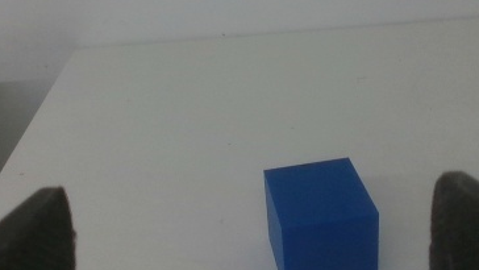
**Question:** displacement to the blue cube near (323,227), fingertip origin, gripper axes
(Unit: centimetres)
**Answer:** 3.8 centimeters right, 10.8 centimeters down and 14.2 centimeters forward, gripper frame.

